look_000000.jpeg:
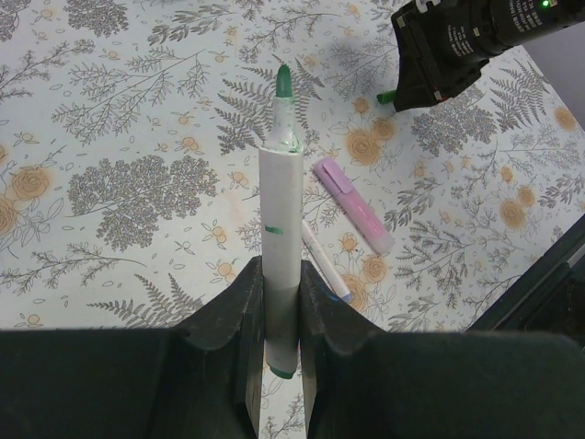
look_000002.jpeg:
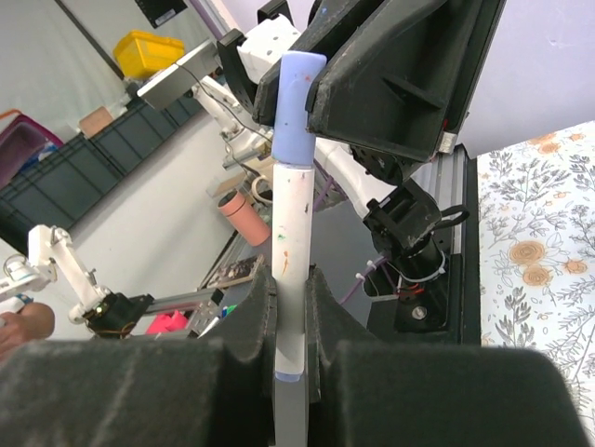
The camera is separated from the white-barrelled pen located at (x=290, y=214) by 5 in.
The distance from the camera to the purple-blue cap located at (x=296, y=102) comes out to 4 in.
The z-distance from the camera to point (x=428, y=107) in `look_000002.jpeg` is 6 in.
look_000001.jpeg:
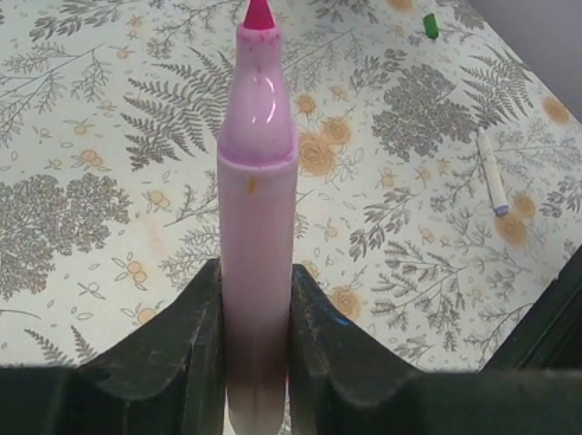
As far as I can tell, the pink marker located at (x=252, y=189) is 4 in from the camera.
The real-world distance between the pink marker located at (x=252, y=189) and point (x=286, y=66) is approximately 18 in.
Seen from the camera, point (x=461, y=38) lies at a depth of 26 in.
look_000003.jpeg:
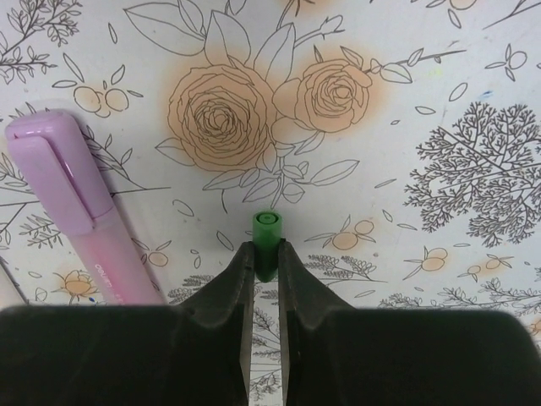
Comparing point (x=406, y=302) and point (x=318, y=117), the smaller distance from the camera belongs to point (x=318, y=117).
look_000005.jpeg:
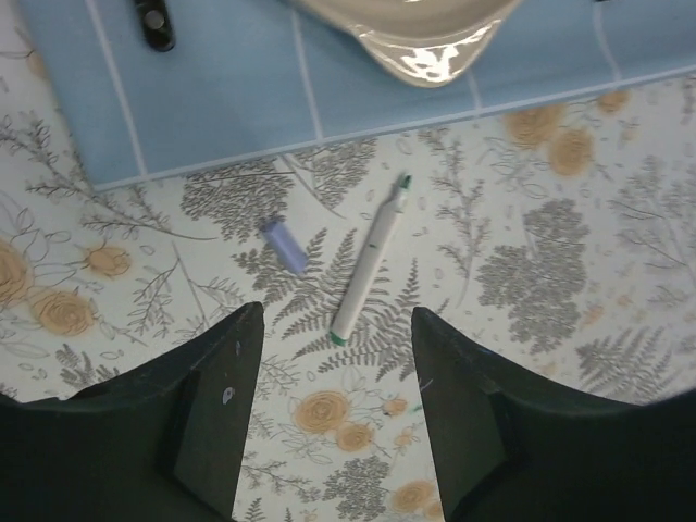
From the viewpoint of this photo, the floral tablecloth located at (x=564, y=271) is 12 in away.
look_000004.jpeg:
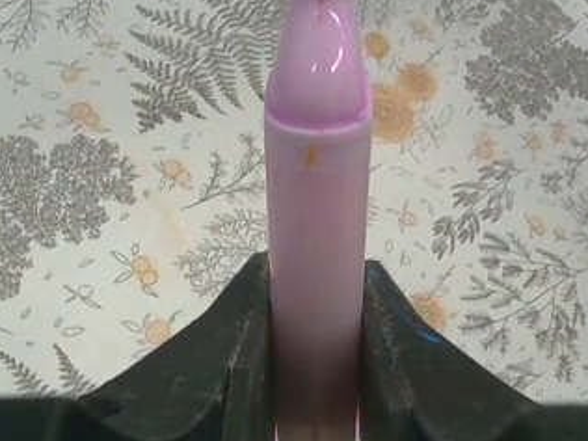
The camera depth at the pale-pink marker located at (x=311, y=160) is 4 in.
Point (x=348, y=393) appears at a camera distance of 5 in.
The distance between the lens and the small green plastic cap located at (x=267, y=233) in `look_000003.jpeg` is 5 in.
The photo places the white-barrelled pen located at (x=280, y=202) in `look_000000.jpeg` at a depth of 4 in.
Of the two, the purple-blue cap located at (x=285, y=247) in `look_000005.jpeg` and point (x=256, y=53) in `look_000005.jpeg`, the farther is the purple-blue cap located at (x=285, y=247) in `look_000005.jpeg`.
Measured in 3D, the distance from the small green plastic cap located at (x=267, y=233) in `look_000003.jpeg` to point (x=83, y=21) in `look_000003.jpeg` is 4 in.
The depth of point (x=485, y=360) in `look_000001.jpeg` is 19 in.
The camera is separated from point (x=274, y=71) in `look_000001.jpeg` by 4 in.
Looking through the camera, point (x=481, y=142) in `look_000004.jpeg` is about 20 in away.
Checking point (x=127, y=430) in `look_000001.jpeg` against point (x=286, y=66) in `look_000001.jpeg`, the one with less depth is point (x=127, y=430) in `look_000001.jpeg`.
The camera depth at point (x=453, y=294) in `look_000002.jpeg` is 18 in.
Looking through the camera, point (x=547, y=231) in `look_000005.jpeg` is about 11 in away.
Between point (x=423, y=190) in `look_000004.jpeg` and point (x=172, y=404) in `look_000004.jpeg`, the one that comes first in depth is point (x=172, y=404) in `look_000004.jpeg`.
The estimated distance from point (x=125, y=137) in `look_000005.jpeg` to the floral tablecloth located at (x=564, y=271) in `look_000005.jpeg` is 11 in.
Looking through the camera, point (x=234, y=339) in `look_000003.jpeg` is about 3 in away.
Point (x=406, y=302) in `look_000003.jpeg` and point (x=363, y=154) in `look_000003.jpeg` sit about 4 in from each other.
